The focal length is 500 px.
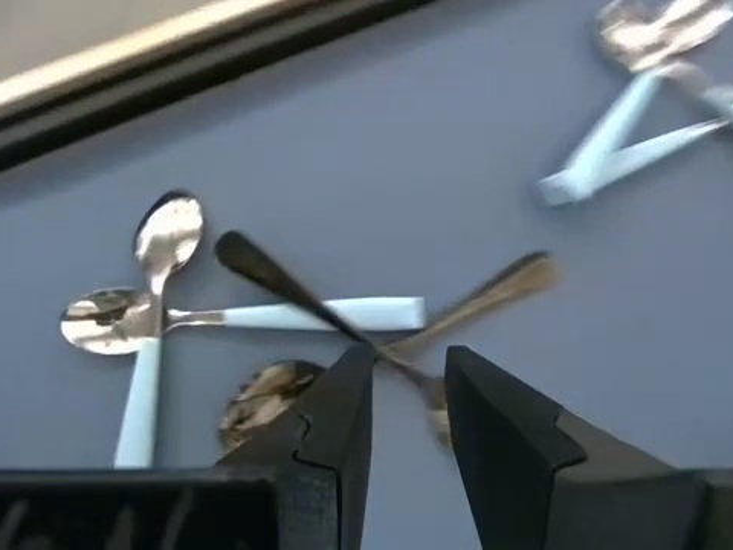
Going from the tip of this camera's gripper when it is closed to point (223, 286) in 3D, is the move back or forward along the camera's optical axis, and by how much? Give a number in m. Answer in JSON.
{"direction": "forward", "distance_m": 0.123}

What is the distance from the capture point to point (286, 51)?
0.24m

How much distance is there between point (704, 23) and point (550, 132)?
102mm

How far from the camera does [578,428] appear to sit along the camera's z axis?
6.8cm

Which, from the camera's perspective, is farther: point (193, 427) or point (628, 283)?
point (628, 283)

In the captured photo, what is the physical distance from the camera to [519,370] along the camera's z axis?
0.778ft

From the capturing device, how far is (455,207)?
0.24 meters

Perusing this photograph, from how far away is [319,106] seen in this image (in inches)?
9.68

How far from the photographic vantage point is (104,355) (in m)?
0.22

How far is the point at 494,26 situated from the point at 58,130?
0.22 metres

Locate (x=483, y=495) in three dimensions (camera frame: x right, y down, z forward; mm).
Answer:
(20, 37, 82)

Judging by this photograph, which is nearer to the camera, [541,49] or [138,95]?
[138,95]

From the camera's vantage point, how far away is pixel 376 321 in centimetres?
22.5

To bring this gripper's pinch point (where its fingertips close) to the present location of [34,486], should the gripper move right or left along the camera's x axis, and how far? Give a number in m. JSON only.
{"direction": "left", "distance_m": 0.034}

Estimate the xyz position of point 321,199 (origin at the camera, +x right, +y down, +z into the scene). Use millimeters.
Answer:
(-22, -37, 241)

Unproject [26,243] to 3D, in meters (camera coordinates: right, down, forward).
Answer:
(-0.158, -0.015, 0.228)

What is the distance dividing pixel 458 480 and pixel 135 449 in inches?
5.72

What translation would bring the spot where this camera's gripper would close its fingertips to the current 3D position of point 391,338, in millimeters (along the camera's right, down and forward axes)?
(2, 10, 124)

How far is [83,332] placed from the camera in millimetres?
218

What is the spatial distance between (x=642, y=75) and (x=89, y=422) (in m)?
0.32

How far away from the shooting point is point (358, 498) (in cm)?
7.9

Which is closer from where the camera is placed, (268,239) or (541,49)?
(268,239)

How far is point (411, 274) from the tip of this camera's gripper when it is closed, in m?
0.13

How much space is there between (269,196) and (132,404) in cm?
11.3

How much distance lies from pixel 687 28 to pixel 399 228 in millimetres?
187
